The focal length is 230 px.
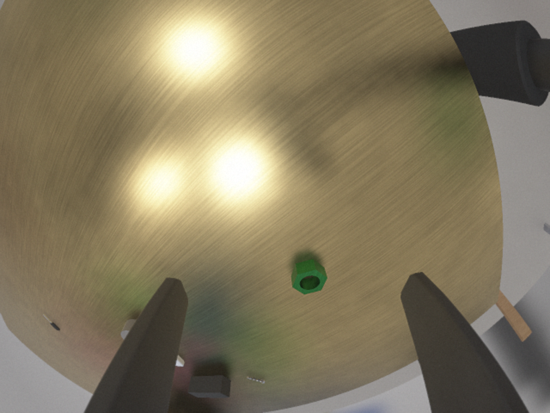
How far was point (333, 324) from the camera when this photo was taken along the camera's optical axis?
0.225 m

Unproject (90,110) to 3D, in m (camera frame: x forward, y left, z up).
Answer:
(0.118, 0.138, 0.072)

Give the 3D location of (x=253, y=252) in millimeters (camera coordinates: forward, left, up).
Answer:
(175, 17, -36)

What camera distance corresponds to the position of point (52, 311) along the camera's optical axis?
9.62 inches

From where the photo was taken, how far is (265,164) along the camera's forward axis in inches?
5.67

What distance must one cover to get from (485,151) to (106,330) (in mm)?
530

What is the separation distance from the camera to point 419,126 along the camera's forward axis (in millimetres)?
132

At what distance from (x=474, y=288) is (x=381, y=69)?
329 millimetres

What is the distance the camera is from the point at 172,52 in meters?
0.108

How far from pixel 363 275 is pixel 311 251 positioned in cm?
6.1

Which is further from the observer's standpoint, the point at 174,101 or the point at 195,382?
the point at 195,382

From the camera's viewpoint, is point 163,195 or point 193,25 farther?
point 163,195

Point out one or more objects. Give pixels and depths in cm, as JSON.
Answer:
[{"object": "nut", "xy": [308, 282], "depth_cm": 18.5}, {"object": "block", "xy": [210, 386], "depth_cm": 27.5}]

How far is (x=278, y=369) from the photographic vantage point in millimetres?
280

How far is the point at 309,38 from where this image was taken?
0.355ft

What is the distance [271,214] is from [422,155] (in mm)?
123

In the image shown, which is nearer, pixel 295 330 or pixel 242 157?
pixel 242 157

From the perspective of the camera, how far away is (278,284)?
19.2cm
